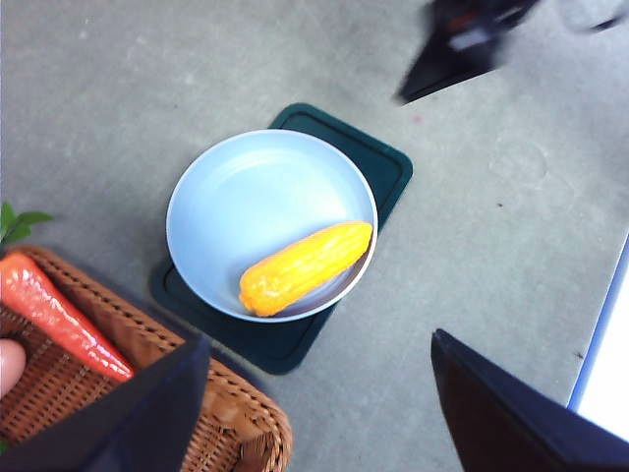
[INFO] deeper of the point at x=598, y=24 and the plate located at x=257, y=197: The point at x=598, y=24.
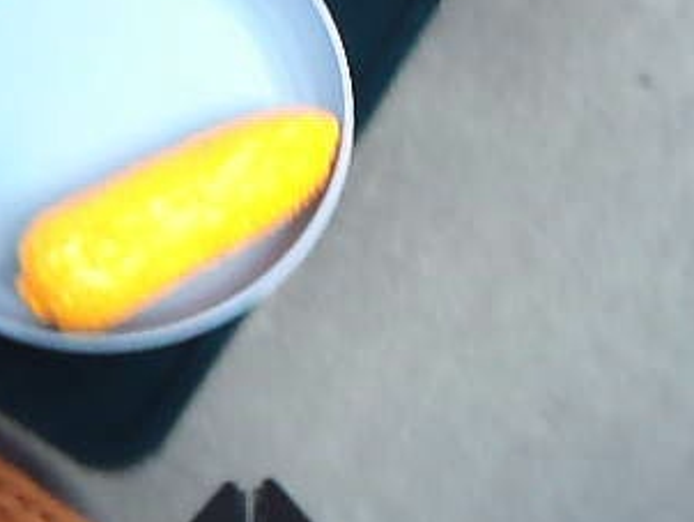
[INFO] deeper of the point at x=660, y=58 and the orange-yellow corn located at x=178, y=215: The point at x=660, y=58.
